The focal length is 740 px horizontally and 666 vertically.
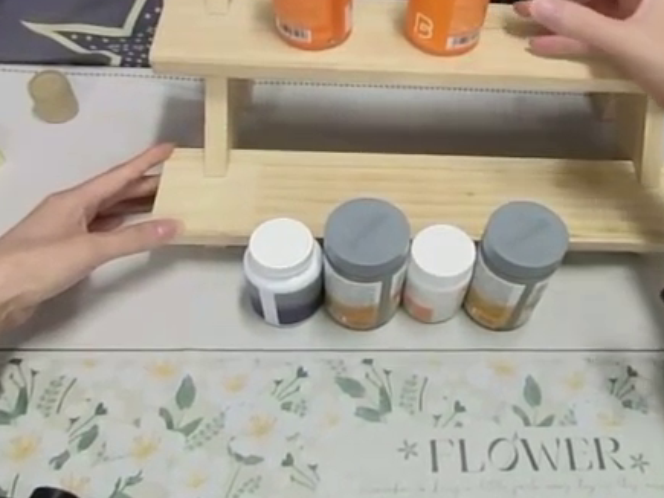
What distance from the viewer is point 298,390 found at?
1.657ft

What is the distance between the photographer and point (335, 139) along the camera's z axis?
0.60 meters

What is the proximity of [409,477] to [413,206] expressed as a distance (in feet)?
0.62

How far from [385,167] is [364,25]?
117 millimetres

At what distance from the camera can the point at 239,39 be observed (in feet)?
1.59

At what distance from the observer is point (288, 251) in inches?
18.29

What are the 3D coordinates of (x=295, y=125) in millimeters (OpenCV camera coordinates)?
(-30, -113, 606)

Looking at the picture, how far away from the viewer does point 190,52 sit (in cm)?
48.1

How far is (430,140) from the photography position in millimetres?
594

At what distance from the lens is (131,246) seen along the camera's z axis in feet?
1.61

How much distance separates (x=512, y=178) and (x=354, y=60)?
157 mm

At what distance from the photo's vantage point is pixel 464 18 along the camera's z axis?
1.467 ft

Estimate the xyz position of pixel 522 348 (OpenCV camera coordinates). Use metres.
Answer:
(0.131, 0.075, 0.515)

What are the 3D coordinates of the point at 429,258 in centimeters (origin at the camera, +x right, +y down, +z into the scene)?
(6.1, 0.7, 46.2)

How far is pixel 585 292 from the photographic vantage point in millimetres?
530

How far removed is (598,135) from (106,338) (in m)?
0.41

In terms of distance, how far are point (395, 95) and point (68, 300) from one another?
314mm

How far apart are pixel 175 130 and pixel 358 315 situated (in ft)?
0.80
